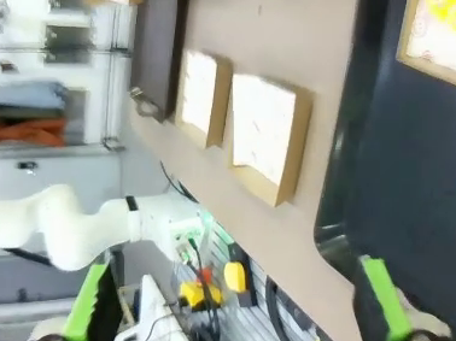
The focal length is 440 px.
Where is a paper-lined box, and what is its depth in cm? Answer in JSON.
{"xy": [205, 74], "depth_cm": 69.8}
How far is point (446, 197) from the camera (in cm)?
33.6
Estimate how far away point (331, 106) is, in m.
0.47
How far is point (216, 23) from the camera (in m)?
0.70
